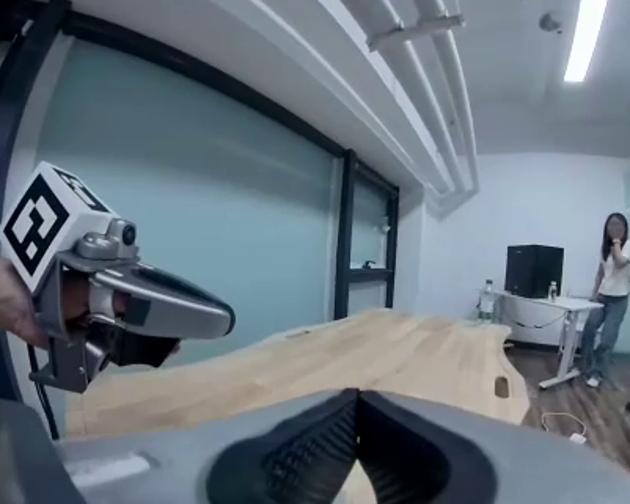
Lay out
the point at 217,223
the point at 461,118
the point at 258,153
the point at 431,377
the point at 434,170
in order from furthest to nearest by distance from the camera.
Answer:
1. the point at 434,170
2. the point at 461,118
3. the point at 258,153
4. the point at 217,223
5. the point at 431,377

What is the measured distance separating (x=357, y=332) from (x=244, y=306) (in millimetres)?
589

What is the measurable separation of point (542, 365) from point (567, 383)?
0.452m

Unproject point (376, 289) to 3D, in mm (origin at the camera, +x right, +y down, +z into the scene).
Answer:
(597, 368, 2259)

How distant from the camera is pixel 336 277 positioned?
167.7 cm

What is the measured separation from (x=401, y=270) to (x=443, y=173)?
1206mm

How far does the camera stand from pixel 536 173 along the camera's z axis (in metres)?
2.205

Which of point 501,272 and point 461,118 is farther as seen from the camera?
point 501,272

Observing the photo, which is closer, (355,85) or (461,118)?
(355,85)

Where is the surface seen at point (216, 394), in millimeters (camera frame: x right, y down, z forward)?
(-217, 292, 441)

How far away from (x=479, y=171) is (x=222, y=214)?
126.07 inches

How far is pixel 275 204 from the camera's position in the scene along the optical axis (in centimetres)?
131.4

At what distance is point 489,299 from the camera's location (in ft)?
3.069

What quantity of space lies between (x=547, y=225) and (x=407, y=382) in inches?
122.76

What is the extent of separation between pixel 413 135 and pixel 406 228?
3.145ft

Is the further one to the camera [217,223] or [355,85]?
[355,85]

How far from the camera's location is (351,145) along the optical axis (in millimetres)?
1578

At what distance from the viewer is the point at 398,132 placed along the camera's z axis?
1641mm

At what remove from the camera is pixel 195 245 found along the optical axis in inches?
38.84

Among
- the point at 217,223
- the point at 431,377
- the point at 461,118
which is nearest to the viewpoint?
the point at 431,377

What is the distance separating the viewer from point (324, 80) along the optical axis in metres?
0.985

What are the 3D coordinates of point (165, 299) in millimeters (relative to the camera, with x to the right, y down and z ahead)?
(-102, 30, 150)

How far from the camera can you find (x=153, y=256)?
85.5 centimetres
